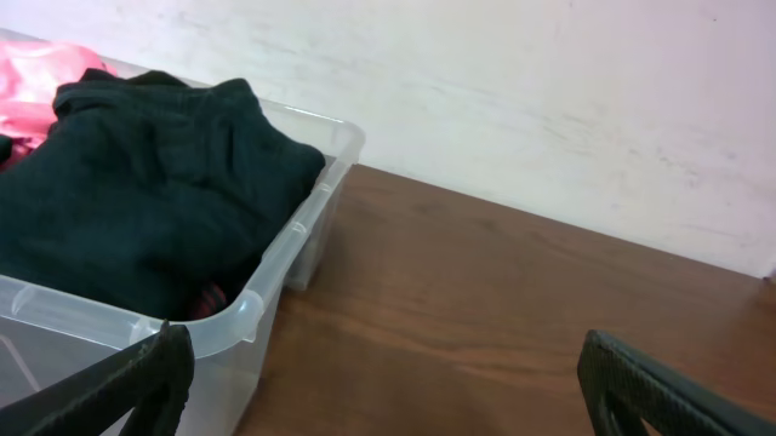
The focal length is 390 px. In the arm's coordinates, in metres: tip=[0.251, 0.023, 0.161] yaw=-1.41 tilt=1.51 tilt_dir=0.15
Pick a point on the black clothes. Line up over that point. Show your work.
Black clothes: at (133, 182)
Spot straight below the gripper: below the picture
Error right in the picture ≈ -0.135 m
Error up in the picture ≈ 0.131 m
Picture right, in the arm's axes = (cos(yaw), sin(yaw)) = (cos(-1.41), sin(-1.41)) = (0.160, -0.987)
Picture up, in the arm's axes = (-sin(yaw), cos(yaw)) = (0.987, 0.160)
Move = error right * picture right + error up * picture up = -0.135 * (0.160, -0.987) + 0.131 * (0.987, 0.160) = (0.108, 0.154) m
Goal = tip + move = (0.251, 0.023) + (0.108, 0.154) = (0.359, 0.177) m
Distance to move = sqrt(0.108^2 + 0.154^2) = 0.188 m
Lined up already (within 0.02 m)? 0.188 >= 0.02, so no
